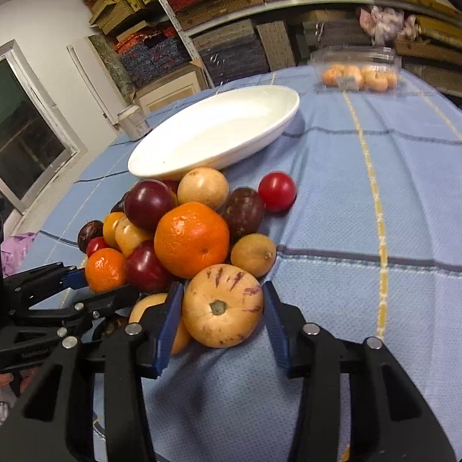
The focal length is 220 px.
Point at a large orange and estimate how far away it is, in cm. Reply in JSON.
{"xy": [192, 235], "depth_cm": 12.5}
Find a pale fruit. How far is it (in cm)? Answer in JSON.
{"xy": [203, 185], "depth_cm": 17.8}
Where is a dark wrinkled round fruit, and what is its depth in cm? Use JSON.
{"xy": [243, 214], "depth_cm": 15.0}
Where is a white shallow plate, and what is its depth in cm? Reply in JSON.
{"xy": [223, 129], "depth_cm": 30.1}
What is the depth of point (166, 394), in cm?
10.9
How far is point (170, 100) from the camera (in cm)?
126.5
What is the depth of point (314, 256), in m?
0.134
